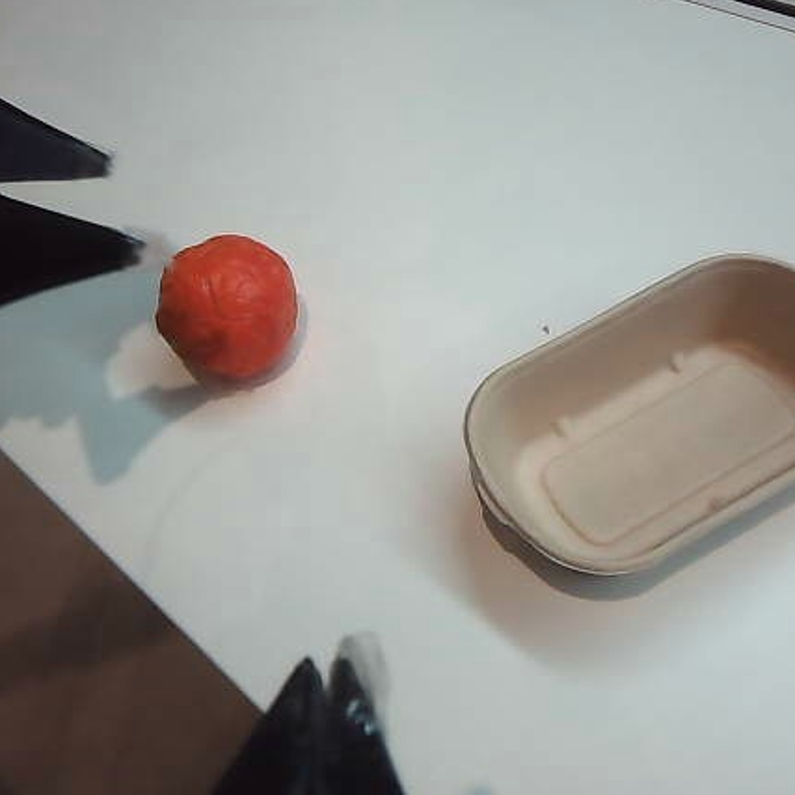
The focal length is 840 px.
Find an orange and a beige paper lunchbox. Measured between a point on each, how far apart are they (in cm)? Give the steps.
Orange: at (228, 293), depth ≈ 42.6 cm
Beige paper lunchbox: at (650, 423), depth ≈ 41.8 cm
Difference in the image plane ≈ 22.0 cm
Depth difference = 42.6 - 41.8 = 0.8 cm
Total distance = sqrt(difference in the image plane^2 + depth difference^2) = sqrt(22.0^2 + 0.8^2) = 22.0 cm
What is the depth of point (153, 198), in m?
0.58
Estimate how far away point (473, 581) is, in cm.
38.5
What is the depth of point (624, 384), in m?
0.43
